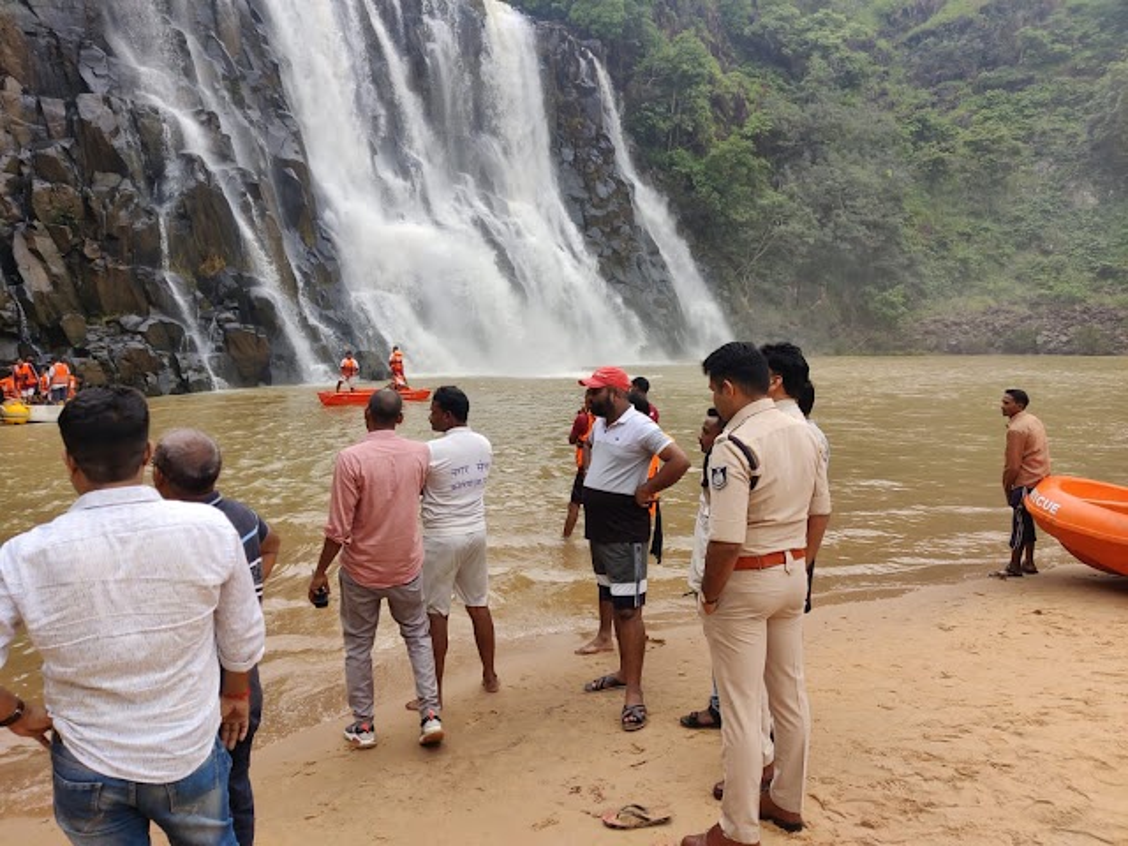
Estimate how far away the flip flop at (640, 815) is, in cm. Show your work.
Edge pixels: (602, 823), (670, 815)
True span ~ 26.1 cm
Span in the image = sqrt((670 - 602)**2 + (823 - 815)**2) = 68 px
Focal length ~ 780 px
Distance from the camera = focal length * true span / span in the image = 780 * 26.1 / 68 = 299.4 cm
